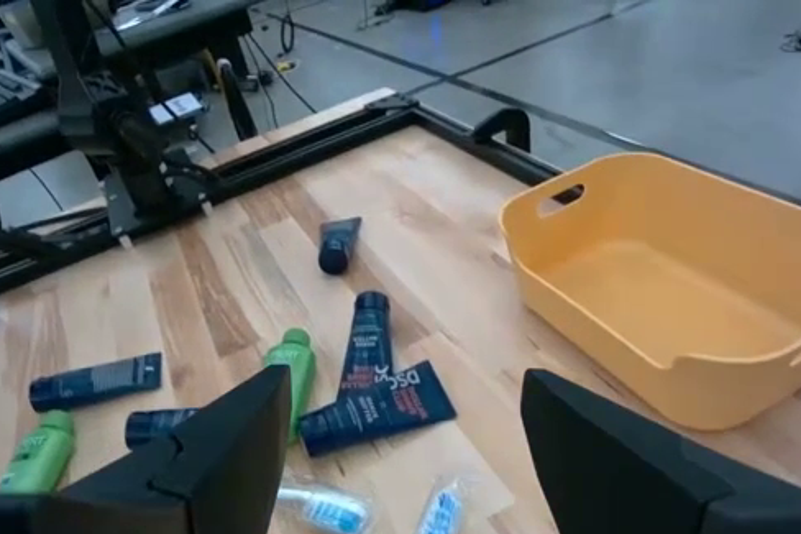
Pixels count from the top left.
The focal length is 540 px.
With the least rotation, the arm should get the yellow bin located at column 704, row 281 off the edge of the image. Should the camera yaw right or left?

left

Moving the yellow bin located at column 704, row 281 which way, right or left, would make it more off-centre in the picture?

right

